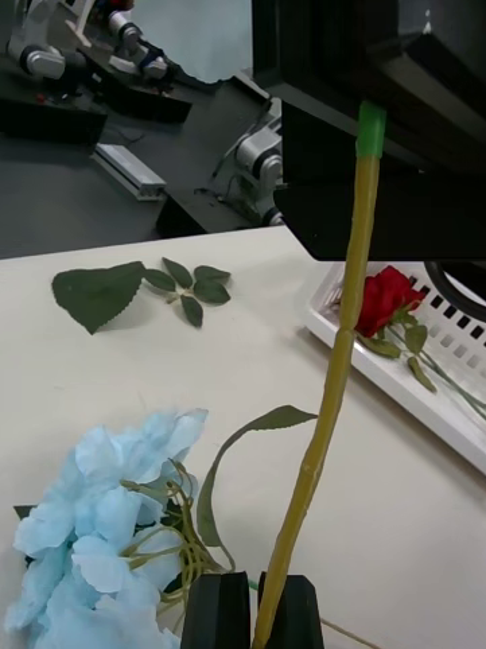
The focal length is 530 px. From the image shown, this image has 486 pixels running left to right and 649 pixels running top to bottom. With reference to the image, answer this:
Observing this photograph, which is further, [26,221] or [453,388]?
[26,221]

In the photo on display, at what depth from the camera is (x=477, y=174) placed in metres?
0.10

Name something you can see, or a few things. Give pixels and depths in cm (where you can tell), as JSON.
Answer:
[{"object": "thin yellow-green stem", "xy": [330, 393]}, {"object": "red rose", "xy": [387, 294], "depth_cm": 70.7}]

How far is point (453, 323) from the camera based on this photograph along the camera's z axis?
2.643ft

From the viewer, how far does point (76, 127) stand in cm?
268.6

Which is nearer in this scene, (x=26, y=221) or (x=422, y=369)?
(x=422, y=369)

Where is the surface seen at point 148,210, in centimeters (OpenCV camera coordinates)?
(-46.5, -56.4, 262.5)

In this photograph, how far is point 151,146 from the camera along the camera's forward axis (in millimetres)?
3350

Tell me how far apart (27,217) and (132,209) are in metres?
0.58

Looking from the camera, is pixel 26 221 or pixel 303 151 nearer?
pixel 303 151

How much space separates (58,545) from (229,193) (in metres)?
2.44

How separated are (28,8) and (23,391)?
265.5 cm

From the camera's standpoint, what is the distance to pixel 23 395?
391mm

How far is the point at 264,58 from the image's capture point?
6.3cm

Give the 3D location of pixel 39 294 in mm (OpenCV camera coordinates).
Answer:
(-187, -28, 489)

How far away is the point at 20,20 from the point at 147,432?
2.79 m

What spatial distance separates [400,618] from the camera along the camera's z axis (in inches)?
15.46

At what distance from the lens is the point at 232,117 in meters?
5.08
